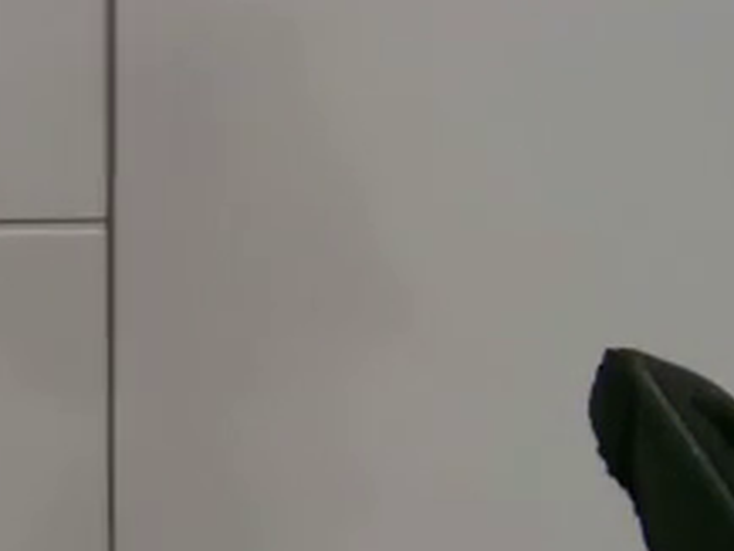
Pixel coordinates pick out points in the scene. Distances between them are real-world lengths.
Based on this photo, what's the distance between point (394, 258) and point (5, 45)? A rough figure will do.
15 cm
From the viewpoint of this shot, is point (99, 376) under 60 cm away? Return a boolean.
True
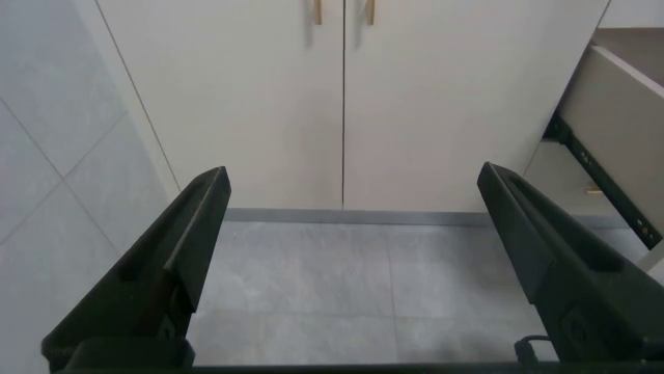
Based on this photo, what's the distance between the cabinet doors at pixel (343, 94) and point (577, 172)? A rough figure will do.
58 cm
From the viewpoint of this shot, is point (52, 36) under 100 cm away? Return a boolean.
True
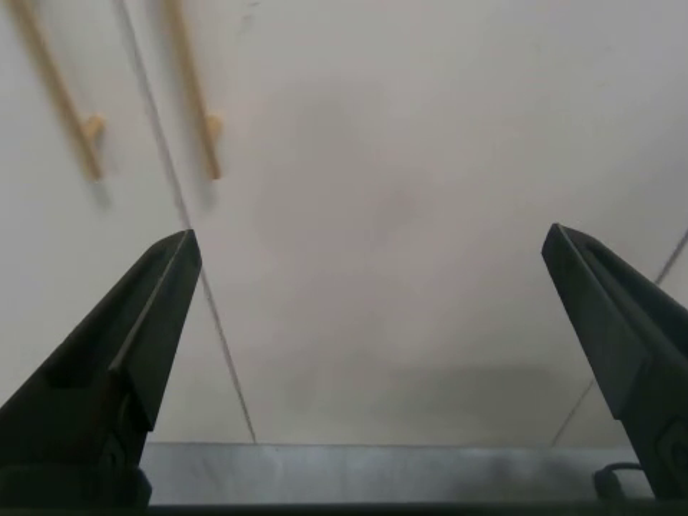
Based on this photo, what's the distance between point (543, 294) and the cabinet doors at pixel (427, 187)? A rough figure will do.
17 cm
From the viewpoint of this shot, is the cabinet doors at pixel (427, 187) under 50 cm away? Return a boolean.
True
